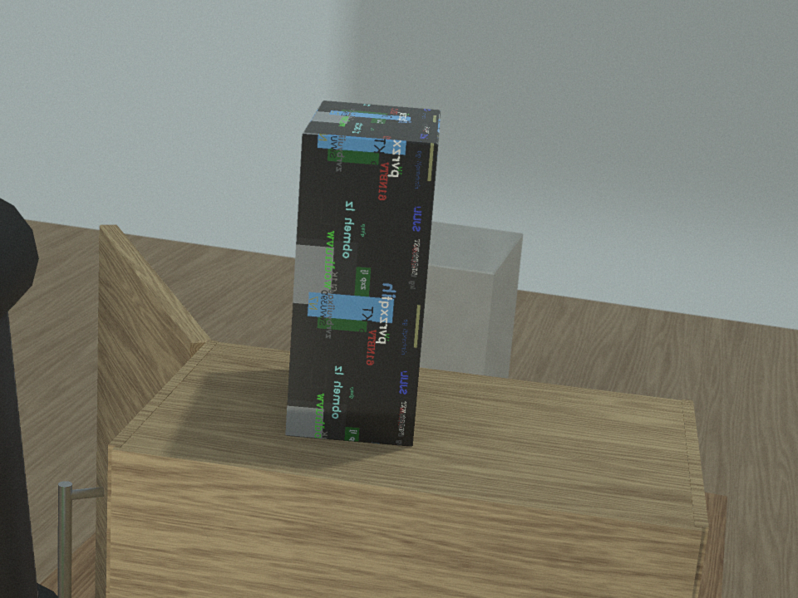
> Now find how far the point at (411, 159) is from the box near (361, 272).
About 6.0 centimetres, straight-line.
> Now find how far the point at (439, 235) is from the point at (601, 456).
About 311.9 centimetres, straight-line.
> Now find how far the point at (271, 286) is from the point at (402, 350).
About 427.9 centimetres, straight-line.
> Now find how far the point at (100, 538) is from the point at (81, 277).
About 385.9 centimetres, straight-line.
> Guess how far the point at (601, 456) is from the lens.
About 69.4 centimetres.
> is the box near (361, 272) further away than 160 centimetres from cam
Yes or no?
No
